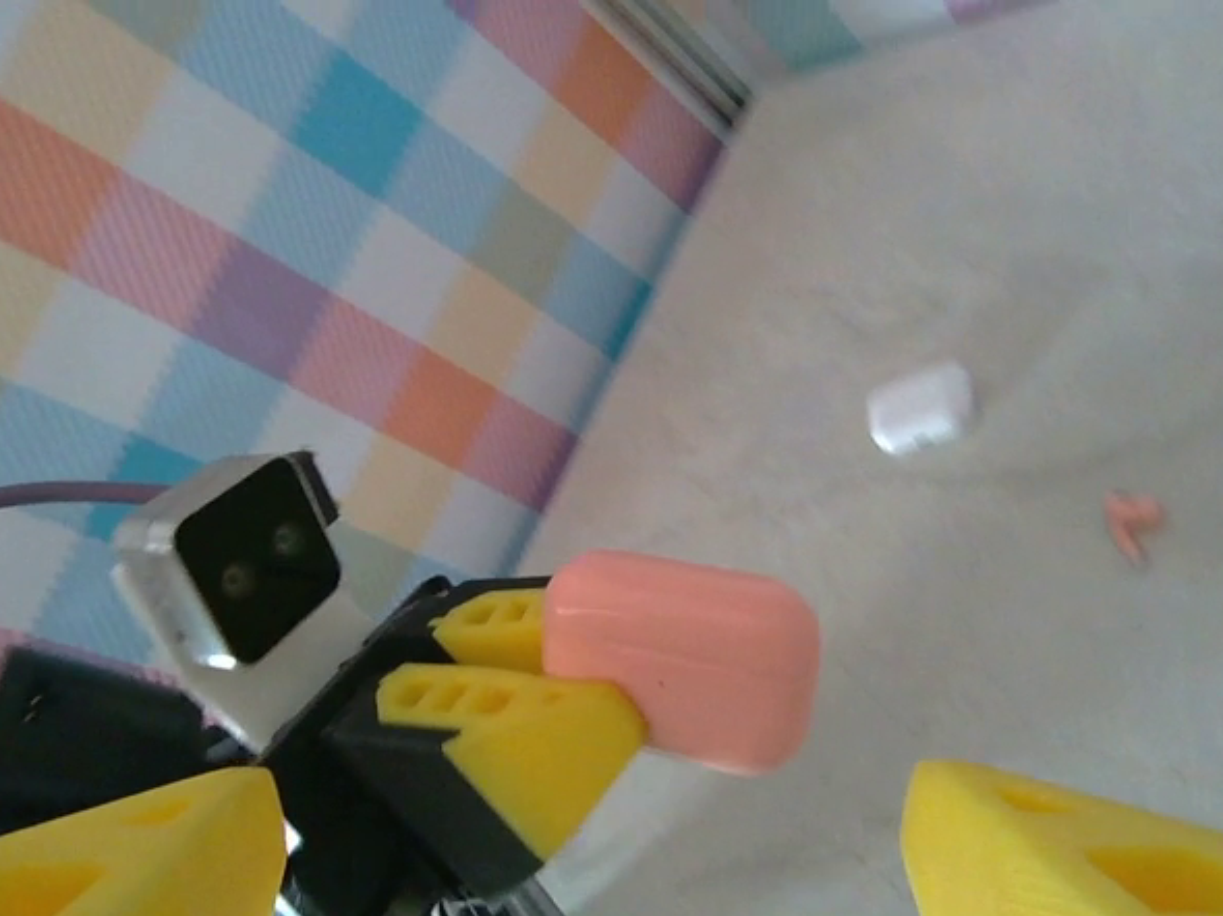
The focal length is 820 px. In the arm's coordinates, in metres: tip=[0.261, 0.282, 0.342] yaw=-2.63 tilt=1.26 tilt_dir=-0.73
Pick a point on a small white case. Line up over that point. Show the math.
Small white case: pixel (919, 405)
Spot straight below the gripper: right of the image
Error right in the image ≈ -0.041 m
Error up in the image ≈ 0.301 m
Image right, in the arm's axes = (cos(yaw), sin(yaw)) = (cos(-2.63), sin(-2.63)) = (-0.872, -0.490)
Image up, in the arm's axes = (-sin(yaw), cos(yaw)) = (0.490, -0.872)
Move = error right · image right + error up · image up = -0.041 · (-0.872, -0.490) + 0.301 · (0.490, -0.872) = (0.183, -0.242) m
Target = tip + move = (0.261, 0.282) + (0.183, -0.242) = (0.444, 0.040) m
Length of the move = √(0.183² + (-0.242)²) = 0.303 m
Lined up before the move (within 0.02 m)? 0.303 ≥ 0.02, so no
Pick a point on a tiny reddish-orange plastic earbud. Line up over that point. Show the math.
Tiny reddish-orange plastic earbud: pixel (1130, 519)
Spot straight below the gripper: right of the image
Error right in the image ≈ 0.025 m (measured in the arm's xy plane; from this camera angle, the point appears left of the landing spot)
Error up in the image ≈ 0.189 m
Image right, in the arm's axes = (cos(yaw), sin(yaw)) = (cos(-2.63), sin(-2.63)) = (-0.872, -0.490)
Image up, in the arm's axes = (-sin(yaw), cos(yaw)) = (0.490, -0.872)
Move = error right · image right + error up · image up = 0.025 · (-0.872, -0.490) + 0.189 · (0.490, -0.872) = (0.071, -0.177) m
Target = tip + move = (0.261, 0.282) + (0.071, -0.177) = (0.332, 0.105) m
Length of the move = √(0.071² + (-0.177)²) = 0.191 m
Lined up before the move (within 0.02 m)? 0.191 ≥ 0.02, so no
